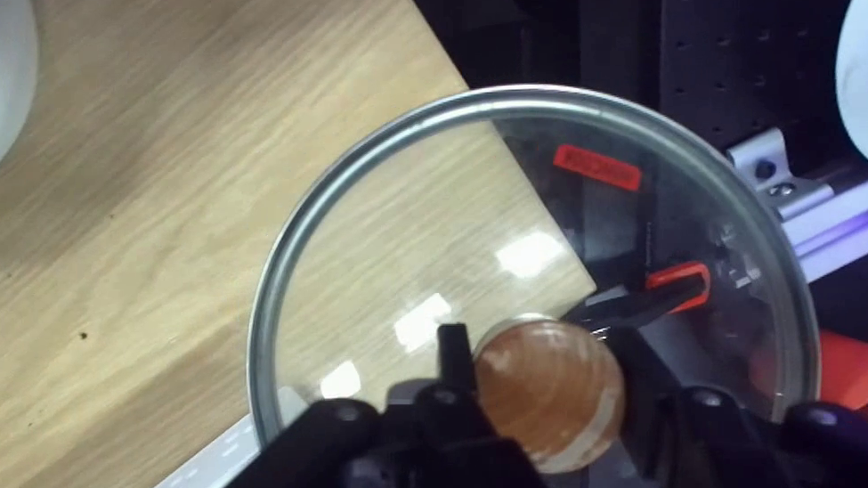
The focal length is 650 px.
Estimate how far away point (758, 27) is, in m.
0.37
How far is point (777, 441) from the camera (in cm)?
11.9
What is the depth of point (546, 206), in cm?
36.4
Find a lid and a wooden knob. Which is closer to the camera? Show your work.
Lid: at (533, 204), depth ~ 36.1 cm
Wooden knob: at (549, 373), depth ~ 15.4 cm
Comparison: 15.4 < 36.1
Closer to the camera: wooden knob
